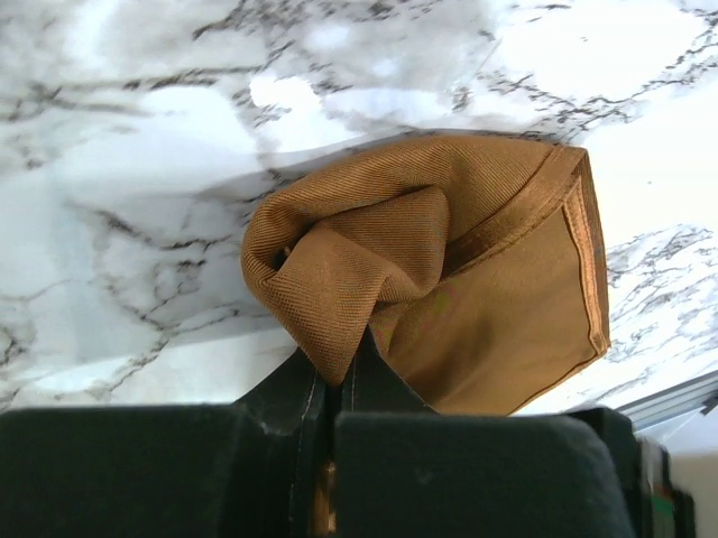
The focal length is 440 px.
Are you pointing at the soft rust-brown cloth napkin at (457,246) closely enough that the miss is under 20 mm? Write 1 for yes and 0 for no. 0
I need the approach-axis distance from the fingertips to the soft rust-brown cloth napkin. 20 mm
